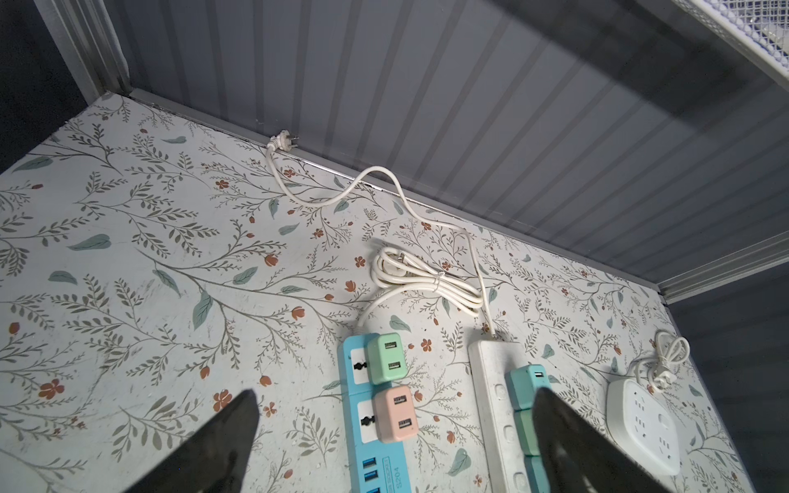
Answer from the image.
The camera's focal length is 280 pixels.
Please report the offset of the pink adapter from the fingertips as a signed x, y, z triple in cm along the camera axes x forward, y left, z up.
16.1, 0.1, -8.3

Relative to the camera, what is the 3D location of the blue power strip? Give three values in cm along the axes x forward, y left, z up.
26.3, 1.5, -20.0

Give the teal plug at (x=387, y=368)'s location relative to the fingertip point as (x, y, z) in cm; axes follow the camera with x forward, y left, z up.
17.3, 0.6, -5.9

